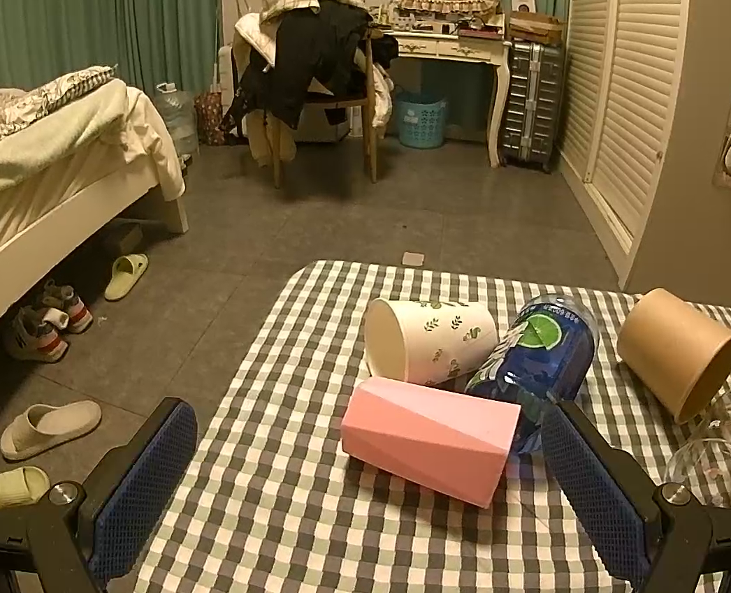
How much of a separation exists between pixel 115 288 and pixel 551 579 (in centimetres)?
142.9

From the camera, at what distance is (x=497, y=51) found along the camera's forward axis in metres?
1.89

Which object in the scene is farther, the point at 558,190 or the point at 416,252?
the point at 558,190

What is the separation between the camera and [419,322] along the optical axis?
0.931ft

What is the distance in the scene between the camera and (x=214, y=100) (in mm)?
2469

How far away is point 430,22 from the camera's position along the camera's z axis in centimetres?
198.6

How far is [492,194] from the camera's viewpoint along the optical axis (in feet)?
6.35

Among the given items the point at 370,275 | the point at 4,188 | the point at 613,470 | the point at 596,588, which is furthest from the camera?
the point at 4,188

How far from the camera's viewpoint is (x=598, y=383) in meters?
0.32

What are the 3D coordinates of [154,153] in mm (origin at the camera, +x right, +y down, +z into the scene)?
(-721, -483, 1284)

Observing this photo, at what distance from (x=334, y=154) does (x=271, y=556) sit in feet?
7.67

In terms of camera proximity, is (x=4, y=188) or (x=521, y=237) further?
(x=521, y=237)

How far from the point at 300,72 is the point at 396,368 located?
4.668 feet

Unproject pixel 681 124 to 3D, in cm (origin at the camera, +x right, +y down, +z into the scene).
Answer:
(92.1, -49.1, 92.4)

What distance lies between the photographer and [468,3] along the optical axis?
6.435ft

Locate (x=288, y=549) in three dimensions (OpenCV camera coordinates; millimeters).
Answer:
(-44, 146, 215)

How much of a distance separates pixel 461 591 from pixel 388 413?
11.3 centimetres

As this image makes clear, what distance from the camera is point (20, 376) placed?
932 mm

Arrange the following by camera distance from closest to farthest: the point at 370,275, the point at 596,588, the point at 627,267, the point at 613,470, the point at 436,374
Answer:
the point at 613,470 → the point at 596,588 → the point at 436,374 → the point at 370,275 → the point at 627,267

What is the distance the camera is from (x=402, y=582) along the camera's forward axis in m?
0.20

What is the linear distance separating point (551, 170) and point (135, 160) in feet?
6.98

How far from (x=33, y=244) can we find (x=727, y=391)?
1.35 metres

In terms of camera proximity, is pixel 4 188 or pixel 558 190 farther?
pixel 558 190
